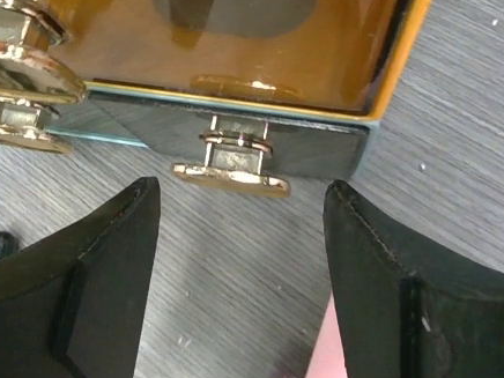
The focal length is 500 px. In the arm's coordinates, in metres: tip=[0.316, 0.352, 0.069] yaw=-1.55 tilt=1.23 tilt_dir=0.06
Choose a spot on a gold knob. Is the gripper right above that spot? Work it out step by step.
Gold knob: at (235, 138)
Where the gripper would land: (240, 194)
Gap right in the picture ≈ -0.001 m
Gap up in the picture ≈ 0.015 m
Picture right, in the arm's axes = (cos(yaw), sin(yaw)) = (cos(-1.55), sin(-1.55)) = (0.021, -1.000)
Picture up, in the arm's axes = (-sin(yaw), cos(yaw)) = (1.000, 0.021)
Move = gap right * picture right + gap up * picture up = -0.001 * (0.021, -1.000) + 0.015 * (1.000, 0.021) = (0.015, 0.001) m
Target = tip + move = (0.316, 0.352) + (0.015, 0.001) = (0.331, 0.353) m
Distance to move = sqrt(0.015^2 + 0.001^2) = 0.015 m
Lined up (within 0.02 m)? 0.015 < 0.02, so yes
